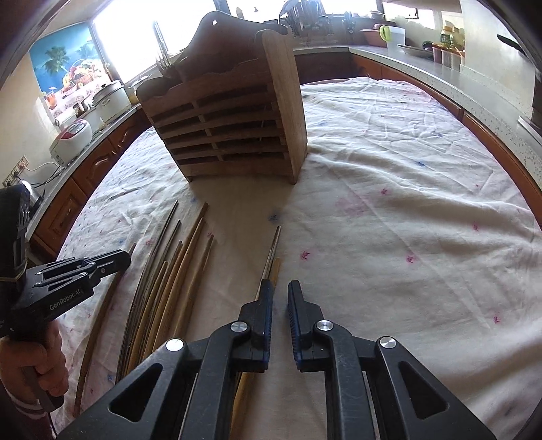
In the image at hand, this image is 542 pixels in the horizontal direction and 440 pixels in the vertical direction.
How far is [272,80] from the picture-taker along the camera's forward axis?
4.52 inches

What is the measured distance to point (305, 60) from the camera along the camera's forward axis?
0.83 metres

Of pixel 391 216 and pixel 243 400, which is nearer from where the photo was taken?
pixel 243 400

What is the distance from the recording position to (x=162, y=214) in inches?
8.28

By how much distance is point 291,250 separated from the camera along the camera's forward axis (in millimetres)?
147

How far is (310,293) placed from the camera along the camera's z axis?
12.6 centimetres

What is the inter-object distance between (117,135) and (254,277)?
1.39 m

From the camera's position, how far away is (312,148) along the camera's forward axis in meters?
0.21

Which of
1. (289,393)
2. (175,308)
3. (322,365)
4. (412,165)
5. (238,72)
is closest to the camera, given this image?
(322,365)

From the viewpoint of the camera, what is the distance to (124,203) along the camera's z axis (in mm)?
254

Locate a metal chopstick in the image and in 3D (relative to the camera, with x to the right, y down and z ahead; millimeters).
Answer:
(273, 247), at (-1, 11, 152)

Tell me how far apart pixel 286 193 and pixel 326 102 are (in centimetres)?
23.0

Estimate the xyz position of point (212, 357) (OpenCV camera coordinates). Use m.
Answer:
(-0.022, 0.043, 0.060)

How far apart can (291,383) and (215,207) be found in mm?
160

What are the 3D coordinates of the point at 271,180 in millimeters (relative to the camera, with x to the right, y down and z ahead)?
(-3, -50, 198)

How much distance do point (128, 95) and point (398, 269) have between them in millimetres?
1937

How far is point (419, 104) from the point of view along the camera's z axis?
25.8cm

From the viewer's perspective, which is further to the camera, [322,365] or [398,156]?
[398,156]

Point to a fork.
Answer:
(163,63)
